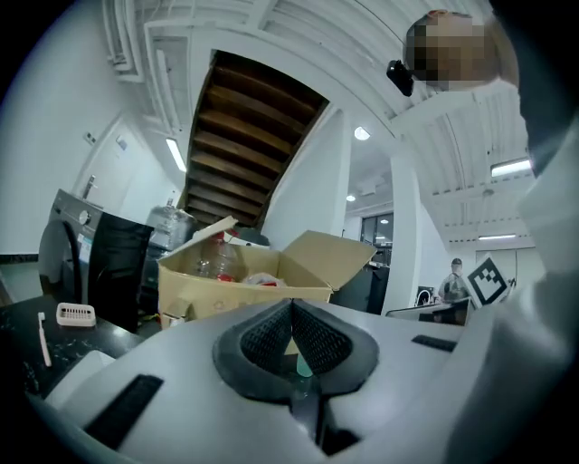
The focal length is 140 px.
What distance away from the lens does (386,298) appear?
105.2cm

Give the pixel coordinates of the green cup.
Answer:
[305,365]

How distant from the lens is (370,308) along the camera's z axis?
1.150 meters

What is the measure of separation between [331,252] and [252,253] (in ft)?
1.653

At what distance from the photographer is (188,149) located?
4.253 feet

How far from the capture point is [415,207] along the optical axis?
41.28 inches

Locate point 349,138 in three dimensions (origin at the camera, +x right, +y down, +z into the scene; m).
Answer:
(0.514, -0.812, 1.003)

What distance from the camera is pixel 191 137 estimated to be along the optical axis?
1196mm

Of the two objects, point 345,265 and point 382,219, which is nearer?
point 345,265

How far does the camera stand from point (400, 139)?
116.3 centimetres

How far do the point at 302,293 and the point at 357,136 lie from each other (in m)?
4.649

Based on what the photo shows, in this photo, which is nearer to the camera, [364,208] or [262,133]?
[262,133]

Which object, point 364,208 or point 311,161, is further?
point 364,208

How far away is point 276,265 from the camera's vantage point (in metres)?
0.921

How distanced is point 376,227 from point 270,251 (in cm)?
691.2

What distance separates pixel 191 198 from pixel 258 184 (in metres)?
1.191

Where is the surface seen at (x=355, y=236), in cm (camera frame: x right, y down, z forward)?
(325.1, 28.1, 651.5)

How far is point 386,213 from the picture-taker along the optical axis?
19.241 feet
